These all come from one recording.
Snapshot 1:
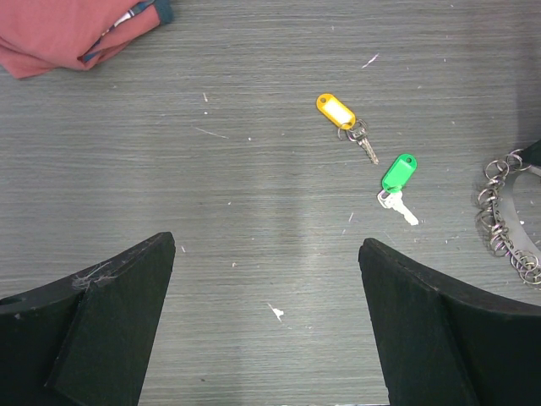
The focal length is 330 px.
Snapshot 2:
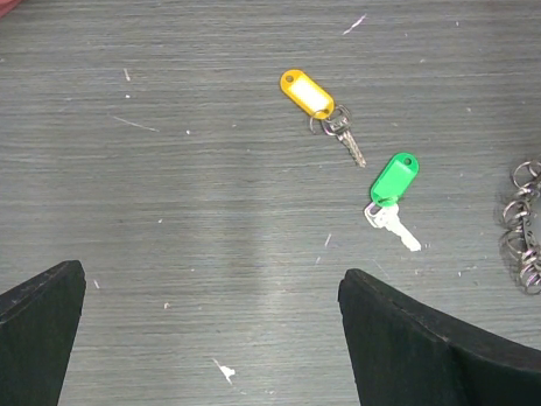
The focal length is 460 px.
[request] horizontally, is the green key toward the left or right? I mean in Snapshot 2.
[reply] Right
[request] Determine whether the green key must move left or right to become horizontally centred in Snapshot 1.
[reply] Left
